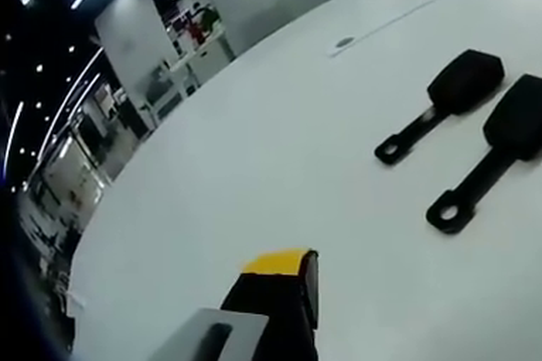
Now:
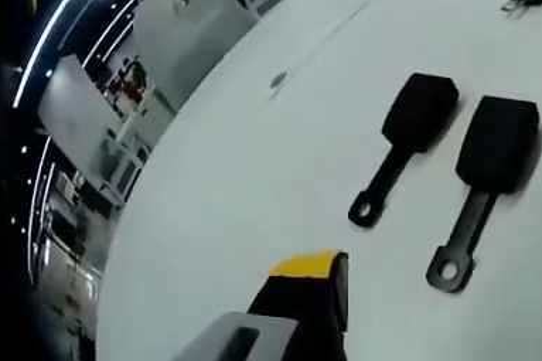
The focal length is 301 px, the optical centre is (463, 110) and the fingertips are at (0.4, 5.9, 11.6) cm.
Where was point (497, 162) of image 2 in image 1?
[522, 130]
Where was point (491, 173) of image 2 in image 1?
[514, 139]
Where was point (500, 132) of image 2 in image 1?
[531, 106]
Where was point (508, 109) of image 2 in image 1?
out of view
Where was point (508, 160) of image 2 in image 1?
[533, 126]
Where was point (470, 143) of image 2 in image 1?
[501, 109]
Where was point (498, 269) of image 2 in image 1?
[501, 221]
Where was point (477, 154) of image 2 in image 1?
[505, 120]
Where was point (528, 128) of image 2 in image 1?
out of view
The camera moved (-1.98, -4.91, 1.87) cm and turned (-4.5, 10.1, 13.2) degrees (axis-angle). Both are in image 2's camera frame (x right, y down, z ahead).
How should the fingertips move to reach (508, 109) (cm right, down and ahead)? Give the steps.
In image 1: out of view, so can't triangulate
Estimated depth ≈ 23.1 cm
Right of the camera = (x − centre x) × depth / focal length = (508 − 463) × 23.1 / 301 = 3.5 cm
Down from the camera = (y − centre y) × depth / focal length = (109 − 110) × 23.1 / 301 = -0.1 cm
Offset = (right, down, depth) − fingertips = (3.5, -0.1, 23.1) − (0.4, 5.9, 11.6) = (3.1, -6.0, 11.5) cm
If I closed now, would that point be between the fingertips? no
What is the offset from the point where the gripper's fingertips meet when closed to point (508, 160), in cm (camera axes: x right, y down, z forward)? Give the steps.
In image 1: (533, 126)
Lens distortion: small
With the camera's turn undone = (533, 126) rotated by (4.5, -10.1, -13.2) degrees = (478, 92)
Shift in y = 92 − 160 = -68 px
Pixels from centre = 92 − 110 = -18 px
Depth = (focal length × move down − pixels from centre × move ahead) / shift = (301 × (-4.91) − (-18) × 1.87) / (-68) = (-1477.91 − (-33.66)) / (-68) = -1444.25 / (-68) = 21.2 cm
Right of the camera = (x − centre x) × depth / focal length = (508 − 463) × 21.2 / 301 = 3.2 cm
Down from the camera = (y − centre y) × depth / focal length = (160 − 110) × 21.2 / 301 = 3.5 cm
Offset = (right, down, depth) − fingertips = (3.2, 3.5, 21.2) − (0.4, 5.9, 11.6) = (2.8, -2.4, 9.6) cm
If I closed now, would that point be between the fingertips? no
